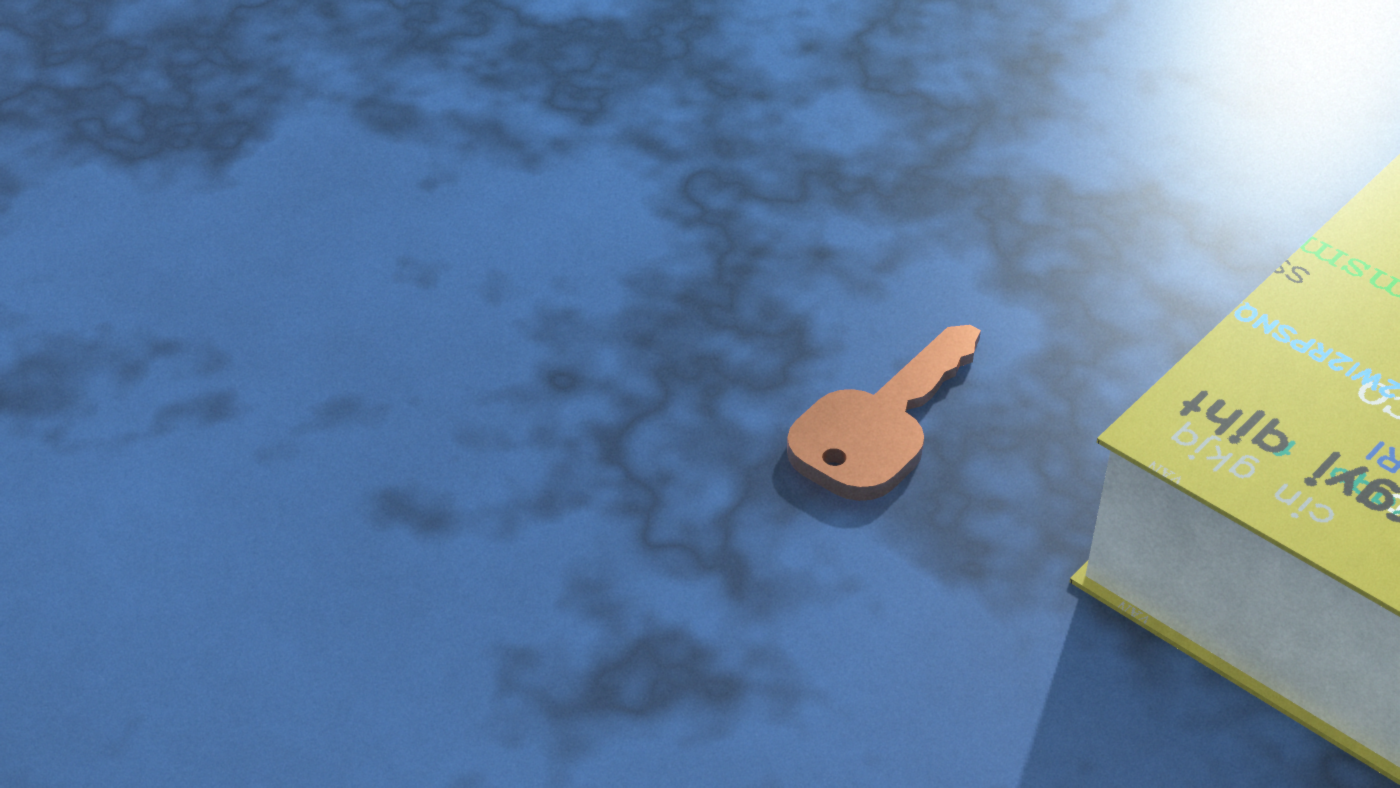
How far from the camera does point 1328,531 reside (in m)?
0.316

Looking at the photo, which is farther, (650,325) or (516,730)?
(650,325)

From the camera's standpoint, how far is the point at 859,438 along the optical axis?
0.369 meters

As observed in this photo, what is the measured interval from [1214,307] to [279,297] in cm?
16.6

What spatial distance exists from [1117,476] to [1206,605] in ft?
0.078

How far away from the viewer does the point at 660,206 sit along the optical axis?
416 mm

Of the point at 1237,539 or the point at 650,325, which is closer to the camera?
the point at 1237,539

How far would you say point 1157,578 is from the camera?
1.115 feet

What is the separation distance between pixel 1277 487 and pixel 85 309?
207mm

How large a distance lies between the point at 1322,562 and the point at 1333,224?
0.246 feet

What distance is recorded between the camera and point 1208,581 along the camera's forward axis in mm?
332

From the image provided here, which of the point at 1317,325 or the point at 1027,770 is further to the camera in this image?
the point at 1317,325

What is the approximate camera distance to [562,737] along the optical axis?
32.9 centimetres

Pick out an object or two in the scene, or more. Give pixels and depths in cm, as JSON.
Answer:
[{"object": "key", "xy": [876, 423], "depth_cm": 37.2}]

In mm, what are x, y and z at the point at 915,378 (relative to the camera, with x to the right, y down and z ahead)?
(37, -3, 380)

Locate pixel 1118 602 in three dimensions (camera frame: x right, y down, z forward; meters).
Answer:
(0.065, 0.032, 0.348)

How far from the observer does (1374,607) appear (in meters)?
0.312

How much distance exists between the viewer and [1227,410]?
333mm
